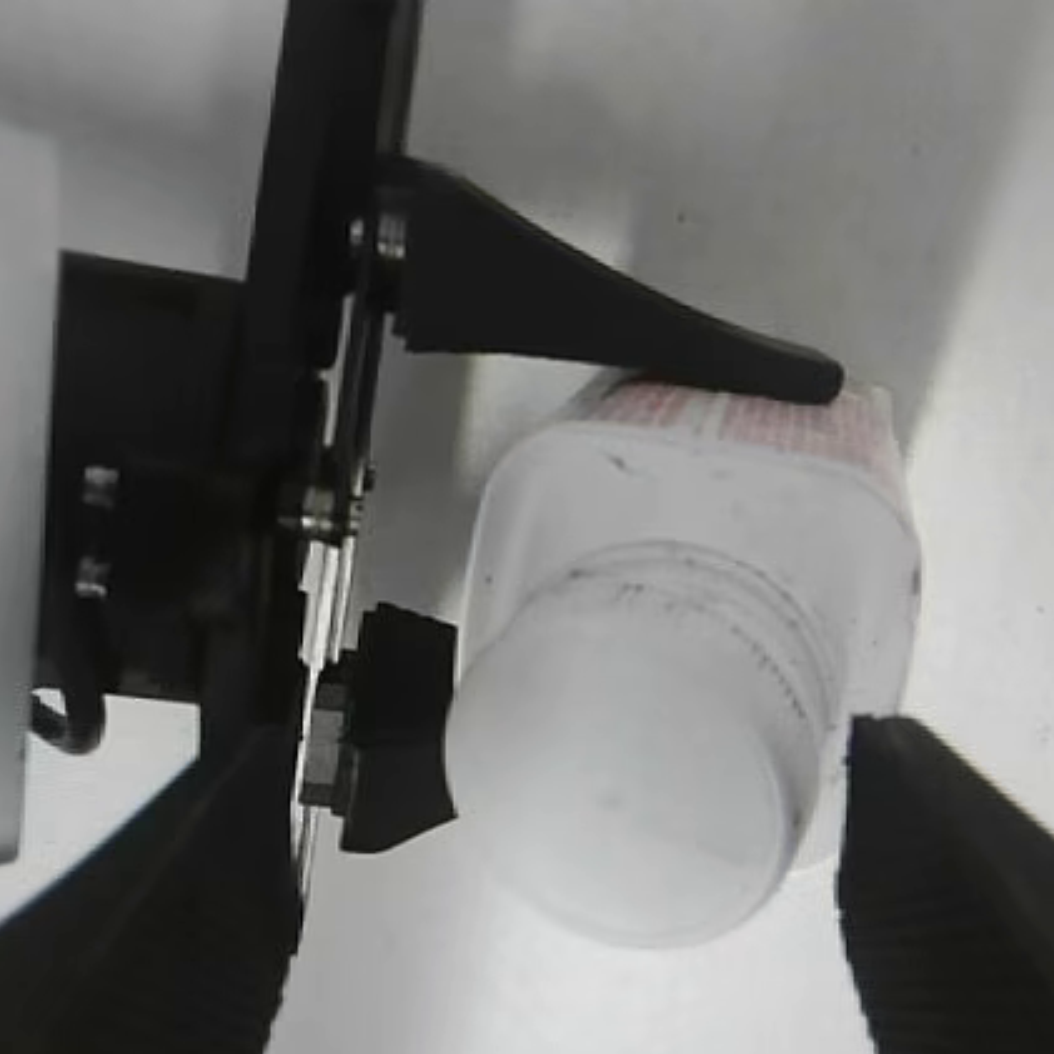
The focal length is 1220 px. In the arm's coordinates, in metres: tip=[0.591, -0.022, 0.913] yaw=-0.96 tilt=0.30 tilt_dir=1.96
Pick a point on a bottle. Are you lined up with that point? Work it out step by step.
Bottle: pixel (694, 574)
Spot straight below the gripper: (585, 784)
Error right in the picture: about 0.008 m
Error up in the picture: about 0.019 m
Picture right, in the arm's axes = (cos(yaw), sin(yaw)) = (cos(-0.96), sin(-0.96)) = (0.574, -0.819)
Picture up, in the arm's axes = (-sin(yaw), cos(yaw)) = (0.819, 0.574)
Move = error right * picture right + error up * picture up = 0.008 * (0.574, -0.819) + 0.019 * (0.819, 0.574) = (0.020, 0.004) m
Goal = tip + move = (0.591, -0.022) + (0.020, 0.004) = (0.611, -0.018) m
Distance to move = sqrt(0.020^2 + 0.004^2) = 0.02040 m
Lined up (within 0.02 m)? 0.02040 >= 0.02, so no
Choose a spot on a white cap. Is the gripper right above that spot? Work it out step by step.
White cap: pixel (639, 727)
Spot straight below the gripper: (585, 784)
Error right in the picture: about 0.005 m
Error up in the picture: about 0.007 m
Picture right, in the arm's axes = (cos(yaw), sin(yaw)) = (cos(-0.96), sin(-0.96)) = (0.574, -0.819)
Picture up, in the arm's axes = (-sin(yaw), cos(yaw)) = (0.819, 0.574)
Move = error right * picture right + error up * picture up = 0.005 * (0.574, -0.819) + 0.007 * (0.819, 0.574) = (0.009, 0.000) m
Goal = tip + move = (0.591, -0.022) + (0.009, 0.000) = (0.600, -0.022) m
Distance to move = sqrt(0.009^2 + 0.000^2) = 0.009 m
Lined up (within 0.02 m)? 0.009 < 0.02, so yes
